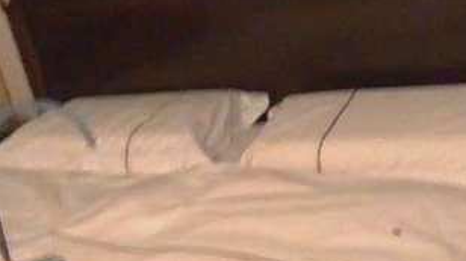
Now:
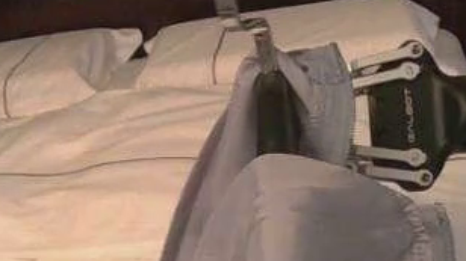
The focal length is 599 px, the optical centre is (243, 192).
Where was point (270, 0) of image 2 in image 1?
[401, 78]
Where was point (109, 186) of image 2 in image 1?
out of view
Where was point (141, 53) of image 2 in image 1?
[265, 119]
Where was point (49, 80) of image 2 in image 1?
[167, 141]
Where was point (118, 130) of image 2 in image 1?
[200, 212]
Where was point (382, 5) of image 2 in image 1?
out of view
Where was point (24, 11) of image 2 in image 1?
[166, 68]
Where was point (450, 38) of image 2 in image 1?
out of view
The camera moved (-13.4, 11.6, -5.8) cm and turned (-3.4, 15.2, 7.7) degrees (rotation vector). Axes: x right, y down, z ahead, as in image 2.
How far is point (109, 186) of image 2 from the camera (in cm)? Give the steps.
In image 1: out of view, so can't triangulate
Estimated depth: about 95.4 cm
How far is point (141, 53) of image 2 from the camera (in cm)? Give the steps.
In image 1: (265, 119)
Lens distortion: small
With the camera's turn undone = (265, 119) rotated by (3.4, -15.2, -7.7) degrees = (91, 89)
Shift in x = 91 - 141 = -50 px
Pixels from centre = 91 - 243 = -152 px
Depth = (focal length * move right - pixels from centre * move ahead) / shift = (599 * (-13.4) - (-152) * (-5.8)) / (-50) = (-8026.6 - 881.6) / (-50) = -8908.2 / (-50) = 178.2 cm
